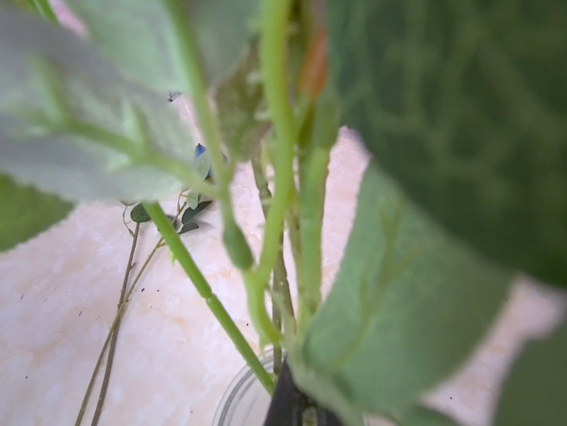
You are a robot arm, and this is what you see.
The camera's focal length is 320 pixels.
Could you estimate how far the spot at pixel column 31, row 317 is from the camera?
0.427 metres
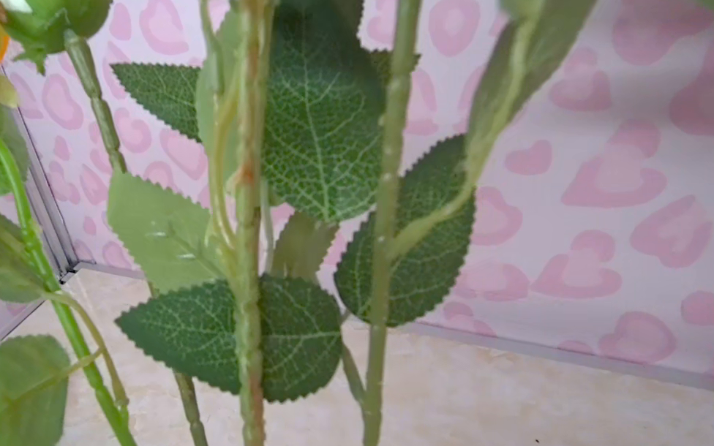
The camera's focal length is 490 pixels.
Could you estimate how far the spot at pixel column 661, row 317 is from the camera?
0.543 metres
